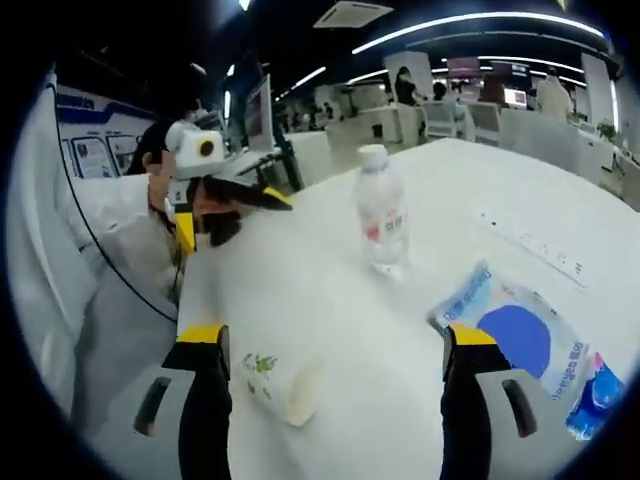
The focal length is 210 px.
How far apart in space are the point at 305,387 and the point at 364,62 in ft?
19.100

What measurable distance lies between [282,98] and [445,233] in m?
5.277

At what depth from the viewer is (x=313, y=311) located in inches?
10.83

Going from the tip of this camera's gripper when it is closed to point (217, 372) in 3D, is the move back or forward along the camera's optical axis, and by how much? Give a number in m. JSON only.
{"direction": "back", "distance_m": 0.068}

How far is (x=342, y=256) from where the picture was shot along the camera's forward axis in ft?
1.165

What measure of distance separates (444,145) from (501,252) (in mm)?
694

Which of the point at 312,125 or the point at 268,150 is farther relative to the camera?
the point at 312,125

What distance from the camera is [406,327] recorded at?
219mm

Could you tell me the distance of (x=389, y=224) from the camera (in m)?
0.241

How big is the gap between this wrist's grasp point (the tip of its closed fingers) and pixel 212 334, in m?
0.083

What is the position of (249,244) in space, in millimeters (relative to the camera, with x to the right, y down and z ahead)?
(-192, 25, 470)

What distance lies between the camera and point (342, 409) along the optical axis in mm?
157

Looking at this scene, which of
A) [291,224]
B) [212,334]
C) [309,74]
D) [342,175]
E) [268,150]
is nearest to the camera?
[212,334]

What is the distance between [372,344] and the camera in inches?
8.43

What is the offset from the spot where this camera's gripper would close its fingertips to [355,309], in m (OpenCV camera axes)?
(0.020, 0.043, 0.133)

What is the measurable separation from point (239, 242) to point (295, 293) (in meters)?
0.258

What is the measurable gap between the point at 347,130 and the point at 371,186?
5.279 meters

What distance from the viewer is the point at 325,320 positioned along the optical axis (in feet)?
0.846

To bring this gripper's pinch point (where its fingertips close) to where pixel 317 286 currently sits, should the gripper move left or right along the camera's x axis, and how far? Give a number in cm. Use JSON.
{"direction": "left", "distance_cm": 3.3}

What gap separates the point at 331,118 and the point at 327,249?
527.5 centimetres

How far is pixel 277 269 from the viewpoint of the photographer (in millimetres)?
370

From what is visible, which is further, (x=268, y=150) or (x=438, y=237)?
(x=268, y=150)

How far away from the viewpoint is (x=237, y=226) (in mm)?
556

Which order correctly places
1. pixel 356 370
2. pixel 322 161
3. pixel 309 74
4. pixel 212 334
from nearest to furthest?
1. pixel 212 334
2. pixel 356 370
3. pixel 322 161
4. pixel 309 74

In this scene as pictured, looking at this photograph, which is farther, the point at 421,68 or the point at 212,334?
the point at 421,68

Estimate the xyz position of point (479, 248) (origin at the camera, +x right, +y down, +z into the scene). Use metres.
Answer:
(0.236, 0.023, 0.278)

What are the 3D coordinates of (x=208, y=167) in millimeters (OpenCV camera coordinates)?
(-168, -91, 243)
